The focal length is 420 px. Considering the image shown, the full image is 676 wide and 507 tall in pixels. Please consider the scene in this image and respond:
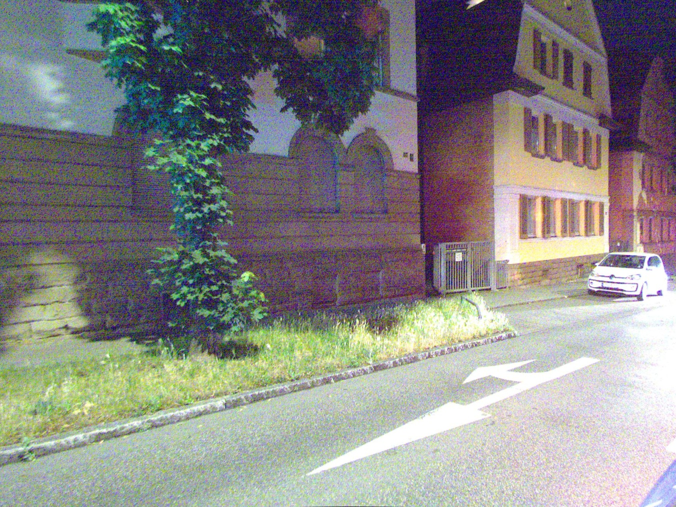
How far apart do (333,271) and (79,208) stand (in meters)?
4.98

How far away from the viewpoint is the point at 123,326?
22.9 ft

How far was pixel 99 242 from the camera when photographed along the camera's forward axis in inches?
265

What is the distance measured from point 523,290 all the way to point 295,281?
8.58 m

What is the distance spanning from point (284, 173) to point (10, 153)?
173 inches

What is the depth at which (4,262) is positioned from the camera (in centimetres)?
605

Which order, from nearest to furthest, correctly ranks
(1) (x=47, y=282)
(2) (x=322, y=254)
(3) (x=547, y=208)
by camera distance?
(1) (x=47, y=282), (2) (x=322, y=254), (3) (x=547, y=208)

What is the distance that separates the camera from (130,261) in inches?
276

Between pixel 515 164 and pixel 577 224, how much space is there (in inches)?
247

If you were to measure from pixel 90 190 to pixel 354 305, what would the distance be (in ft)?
18.8

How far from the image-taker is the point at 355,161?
10.1 metres

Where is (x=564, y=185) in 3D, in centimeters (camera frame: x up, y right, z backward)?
(268, 936, -1689)

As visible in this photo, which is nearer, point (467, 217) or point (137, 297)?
point (137, 297)

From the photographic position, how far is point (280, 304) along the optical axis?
870 centimetres

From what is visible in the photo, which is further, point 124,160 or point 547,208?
point 547,208

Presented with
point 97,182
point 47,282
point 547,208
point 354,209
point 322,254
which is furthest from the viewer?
point 547,208

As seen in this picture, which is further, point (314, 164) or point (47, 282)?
point (314, 164)

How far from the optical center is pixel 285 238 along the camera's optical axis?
8.81 meters

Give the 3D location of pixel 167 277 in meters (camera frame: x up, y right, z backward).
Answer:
(-0.27, -1.95, -4.90)

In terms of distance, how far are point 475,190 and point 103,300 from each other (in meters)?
12.8

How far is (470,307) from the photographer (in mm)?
8742

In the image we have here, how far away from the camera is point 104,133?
267 inches

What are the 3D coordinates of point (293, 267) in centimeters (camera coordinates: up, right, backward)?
(-29, -93, -887)
